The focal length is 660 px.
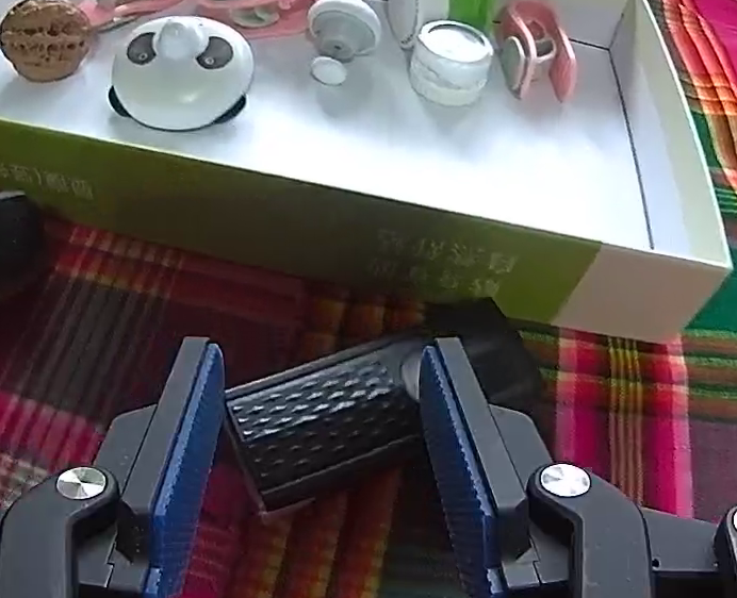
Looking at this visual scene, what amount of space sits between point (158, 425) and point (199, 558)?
49 mm

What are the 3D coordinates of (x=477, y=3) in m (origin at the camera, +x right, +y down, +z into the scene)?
(0.041, -0.105, 0.217)

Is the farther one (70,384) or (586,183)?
(586,183)

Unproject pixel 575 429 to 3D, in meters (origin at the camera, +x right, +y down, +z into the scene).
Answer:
(0.052, 0.034, 0.157)

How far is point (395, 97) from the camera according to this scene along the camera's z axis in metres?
0.22

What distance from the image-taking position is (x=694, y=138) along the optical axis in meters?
0.17

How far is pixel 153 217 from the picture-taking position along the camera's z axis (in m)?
0.16

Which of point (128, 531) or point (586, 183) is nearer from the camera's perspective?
point (128, 531)

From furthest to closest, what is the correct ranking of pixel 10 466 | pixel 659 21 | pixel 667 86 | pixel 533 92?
pixel 659 21
pixel 533 92
pixel 667 86
pixel 10 466

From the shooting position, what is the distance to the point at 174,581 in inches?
3.15

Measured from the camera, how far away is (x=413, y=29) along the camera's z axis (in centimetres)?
21.5

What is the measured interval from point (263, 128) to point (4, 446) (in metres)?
0.12

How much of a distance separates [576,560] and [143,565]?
5.2cm

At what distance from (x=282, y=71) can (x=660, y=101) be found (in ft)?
0.43

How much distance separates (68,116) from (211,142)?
0.05 m

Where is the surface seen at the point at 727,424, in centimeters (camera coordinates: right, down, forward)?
(10.0, 3.8, 16.1)

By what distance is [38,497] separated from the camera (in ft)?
0.25

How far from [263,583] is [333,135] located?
5.28 inches

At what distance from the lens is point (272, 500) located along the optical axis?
4.92 inches

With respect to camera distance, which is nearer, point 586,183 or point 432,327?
point 432,327

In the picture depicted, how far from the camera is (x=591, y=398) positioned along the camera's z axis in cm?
16.1

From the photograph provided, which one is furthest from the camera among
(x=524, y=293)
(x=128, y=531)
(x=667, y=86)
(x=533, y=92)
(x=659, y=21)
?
(x=659, y=21)

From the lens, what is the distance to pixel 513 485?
0.09 metres
